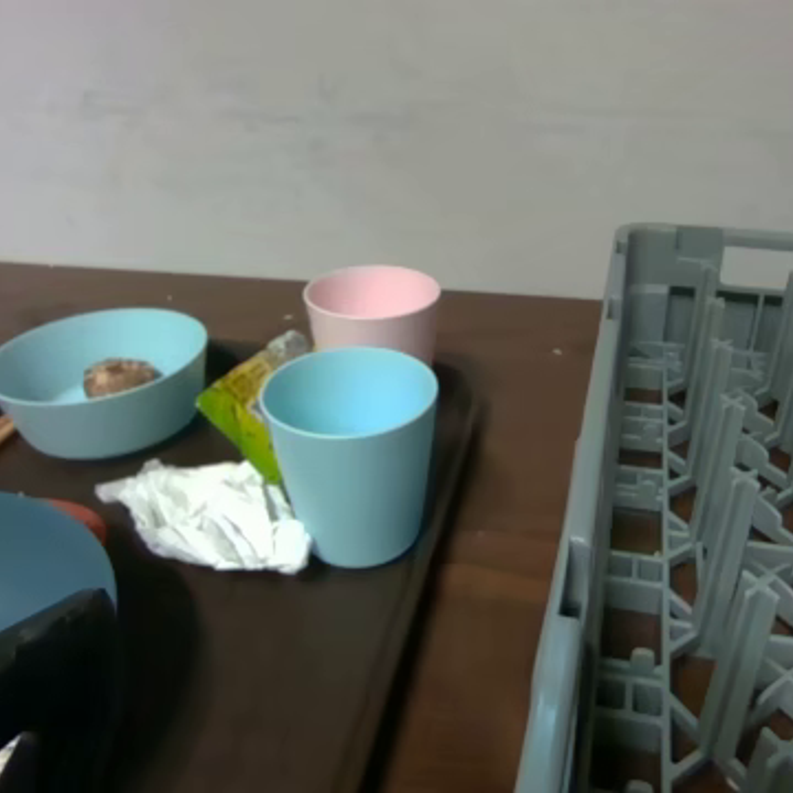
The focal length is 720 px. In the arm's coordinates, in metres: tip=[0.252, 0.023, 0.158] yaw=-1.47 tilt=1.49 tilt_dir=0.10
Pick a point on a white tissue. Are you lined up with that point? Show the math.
White tissue: at (214, 520)
Where the gripper would land, going straight down: below the picture
Offset right in the picture ≈ -0.133 m
Offset up in the picture ≈ 0.188 m
Picture right, in the arm's axes = (cos(yaw), sin(yaw)) = (cos(-1.47), sin(-1.47)) = (0.101, -0.995)
Picture up, in the arm's axes = (-sin(yaw), cos(yaw)) = (0.995, 0.101)
Move = offset right × picture right + offset up × picture up = -0.133 × (0.101, -0.995) + 0.188 × (0.995, 0.101) = (0.174, 0.151) m
Goal = tip + move = (0.252, 0.023) + (0.174, 0.151) = (0.426, 0.174) m
Distance to move = √(0.174² + 0.151²) = 0.230 m
Lined up (within 0.02 m)? 0.230 ≥ 0.02, so no
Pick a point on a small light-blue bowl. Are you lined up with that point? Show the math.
Small light-blue bowl: at (73, 426)
Where the gripper would land, going straight down: below the picture
Offset right in the picture ≈ -0.227 m
Offset up in the picture ≈ 0.250 m
Picture right, in the arm's axes = (cos(yaw), sin(yaw)) = (cos(-1.47), sin(-1.47)) = (0.101, -0.995)
Picture up, in the arm's axes = (-sin(yaw), cos(yaw)) = (0.995, 0.101)
Move = offset right × picture right + offset up × picture up = -0.227 × (0.101, -0.995) + 0.250 × (0.995, 0.101) = (0.226, 0.251) m
Goal = tip + move = (0.252, 0.023) + (0.226, 0.251) = (0.478, 0.274) m
Distance to move = √(0.226² + 0.251²) = 0.338 m
Lined up (within 0.02 m)? 0.338 ≥ 0.02, so no
